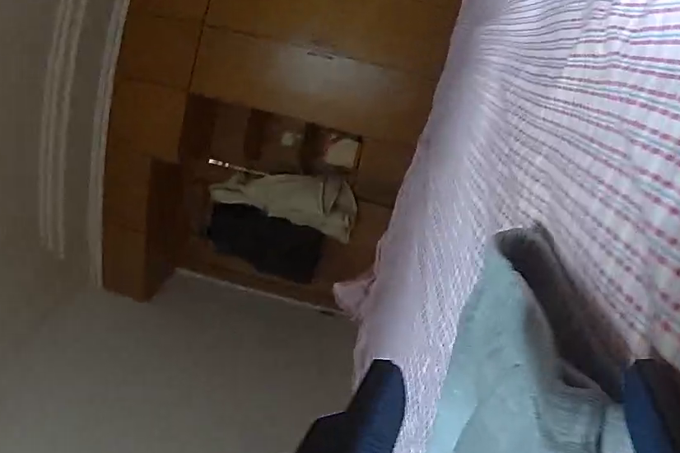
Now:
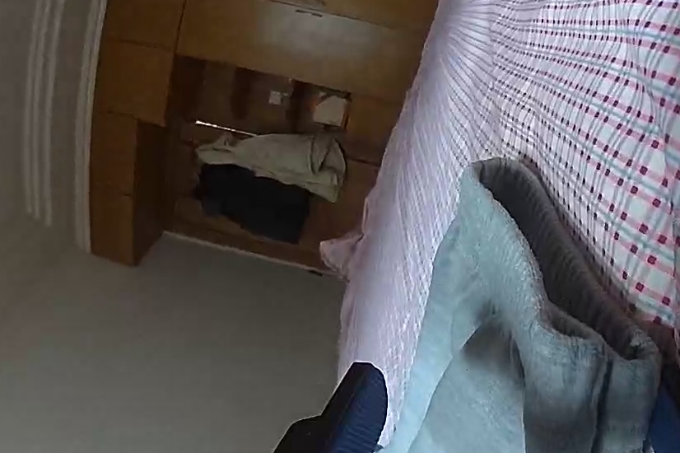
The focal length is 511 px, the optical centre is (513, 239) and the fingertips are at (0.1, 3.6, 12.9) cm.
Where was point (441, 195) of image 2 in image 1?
[460, 250]
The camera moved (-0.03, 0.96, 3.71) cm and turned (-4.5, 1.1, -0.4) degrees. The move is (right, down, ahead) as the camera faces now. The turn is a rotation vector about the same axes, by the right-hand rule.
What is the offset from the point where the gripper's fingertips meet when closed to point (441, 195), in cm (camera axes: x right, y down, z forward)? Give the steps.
Match in image 1: (460, 250)
Lens distortion: too large to triangulate
Estimated depth ≈ 38.4 cm
Right of the camera = (x - centre x) × depth / focal length = (441 - 513) × 38.4 / 511 = -5.4 cm
Down from the camera = (y - centre y) × depth / focal length = (195 - 239) × 38.4 / 511 = -3.3 cm
Offset = (right, down, depth) - fingertips = (-5.4, -3.3, 38.4) - (0.1, 3.6, 12.9) = (-5.5, -6.9, 25.5) cm
Would closing now pinch that exact spot? no
